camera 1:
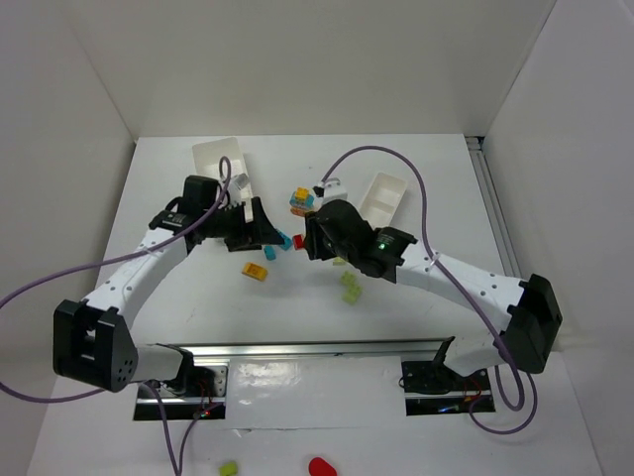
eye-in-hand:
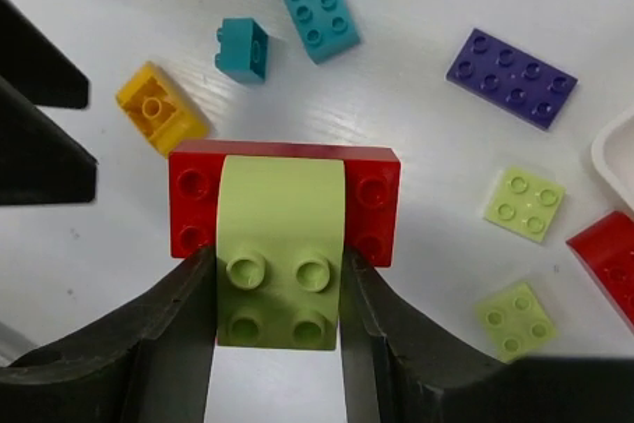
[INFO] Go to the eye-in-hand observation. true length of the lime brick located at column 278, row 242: 2 inches
